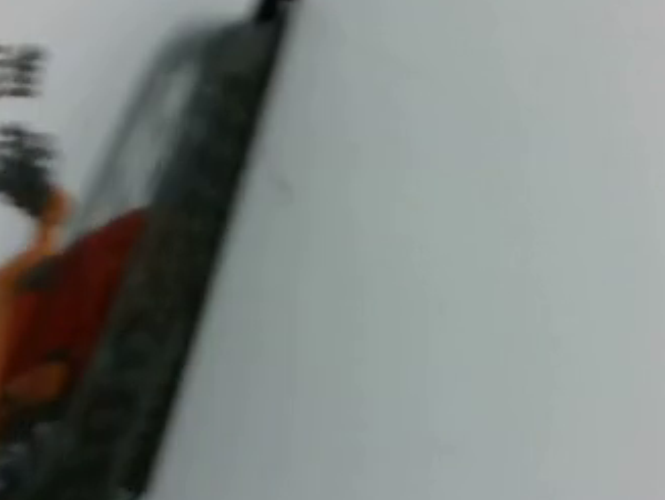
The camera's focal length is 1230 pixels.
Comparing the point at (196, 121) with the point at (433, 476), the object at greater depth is the point at (433, 476).
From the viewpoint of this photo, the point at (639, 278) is forty-nine centimetres away.
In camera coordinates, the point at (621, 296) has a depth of forty-nine centimetres.
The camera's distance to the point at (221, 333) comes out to fifty-seven centimetres.
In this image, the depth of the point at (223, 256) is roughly fifty-five centimetres.
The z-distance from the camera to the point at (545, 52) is forty-eight centimetres.
